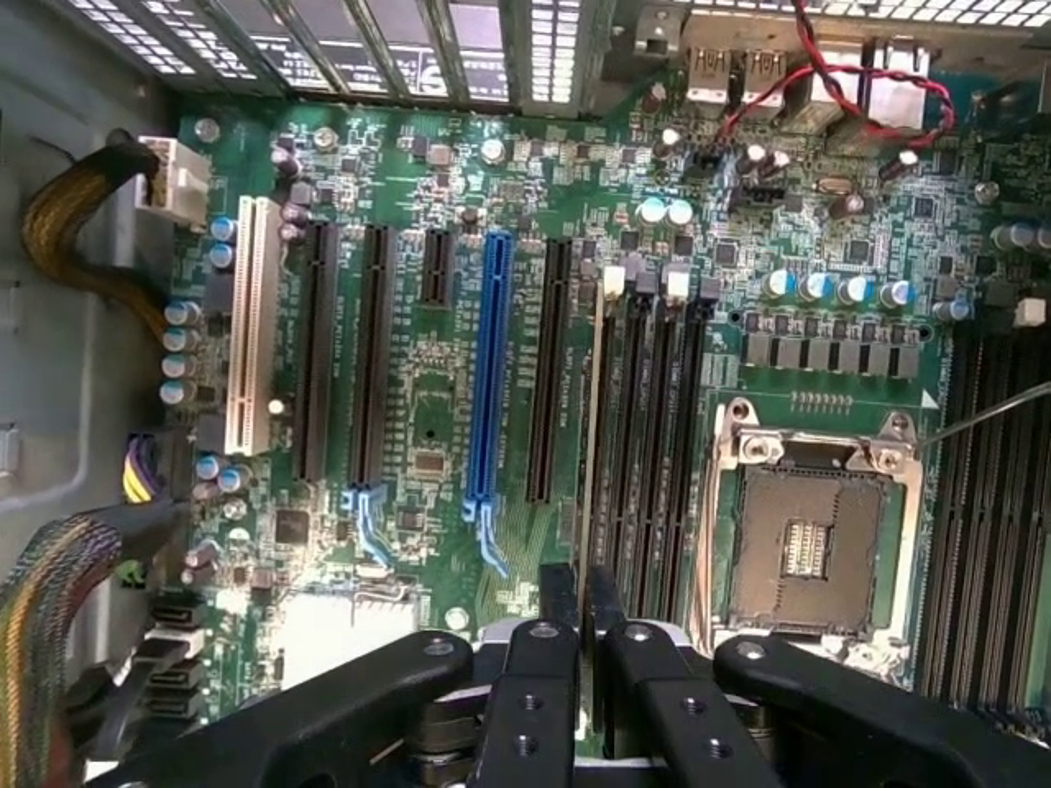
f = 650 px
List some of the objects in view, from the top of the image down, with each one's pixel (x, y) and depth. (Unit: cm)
multicolored cable bundle: [53, 219], 15.6 cm
green motherboard: [508, 347], 22.4 cm
multicolored cable bundle: [140, 485], 19.0 cm
multicolored cable bundle: [41, 595], 14.9 cm

